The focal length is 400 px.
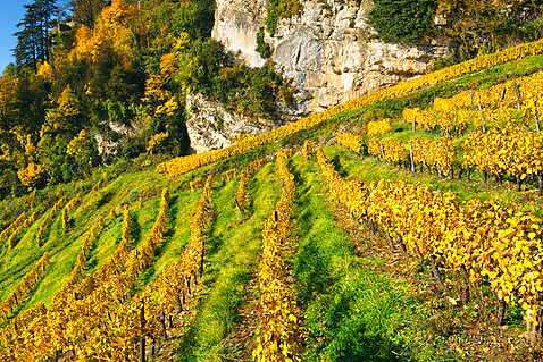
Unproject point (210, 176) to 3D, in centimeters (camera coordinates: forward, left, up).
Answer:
(2691, 432, 53)

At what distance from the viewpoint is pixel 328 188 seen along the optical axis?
16.9 meters

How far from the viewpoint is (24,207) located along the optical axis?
121 feet

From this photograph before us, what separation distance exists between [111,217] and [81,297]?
14.5 m

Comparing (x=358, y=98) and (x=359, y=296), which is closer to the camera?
(x=359, y=296)

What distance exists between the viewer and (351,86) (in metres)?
37.5

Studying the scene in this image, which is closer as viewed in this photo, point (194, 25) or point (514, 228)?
point (514, 228)

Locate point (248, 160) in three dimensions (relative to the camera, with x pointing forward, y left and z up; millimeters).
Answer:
(28334, 1869, 1697)

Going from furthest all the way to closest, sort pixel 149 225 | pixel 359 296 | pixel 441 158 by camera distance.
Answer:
pixel 149 225
pixel 441 158
pixel 359 296

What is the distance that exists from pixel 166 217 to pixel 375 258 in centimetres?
1412

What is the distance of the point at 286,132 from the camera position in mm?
32095

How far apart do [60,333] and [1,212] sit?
1354 inches

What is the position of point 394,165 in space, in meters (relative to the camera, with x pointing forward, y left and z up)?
(17.54, -5.12, 0.87)

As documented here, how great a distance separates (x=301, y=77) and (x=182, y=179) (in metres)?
18.3

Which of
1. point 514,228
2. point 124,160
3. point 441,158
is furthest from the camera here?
point 124,160

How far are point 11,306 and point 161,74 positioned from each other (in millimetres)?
32934

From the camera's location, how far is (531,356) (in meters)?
6.45

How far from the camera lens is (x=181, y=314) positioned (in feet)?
35.8

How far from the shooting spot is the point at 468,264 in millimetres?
6926

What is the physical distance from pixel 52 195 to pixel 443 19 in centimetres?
3905

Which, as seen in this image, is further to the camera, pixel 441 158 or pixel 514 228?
pixel 441 158

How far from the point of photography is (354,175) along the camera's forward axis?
1753 centimetres

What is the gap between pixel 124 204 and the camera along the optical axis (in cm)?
2740
